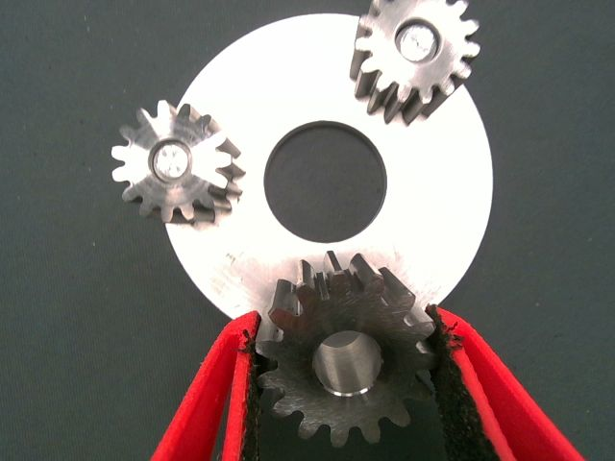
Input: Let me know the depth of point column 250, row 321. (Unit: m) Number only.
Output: 0.088
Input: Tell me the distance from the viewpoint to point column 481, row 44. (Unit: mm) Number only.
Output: 154
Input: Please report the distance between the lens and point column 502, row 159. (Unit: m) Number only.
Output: 0.153
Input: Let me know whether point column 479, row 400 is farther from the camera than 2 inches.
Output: yes
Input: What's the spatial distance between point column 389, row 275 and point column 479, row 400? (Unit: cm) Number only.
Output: 3.4
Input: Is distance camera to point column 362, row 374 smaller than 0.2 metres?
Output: yes
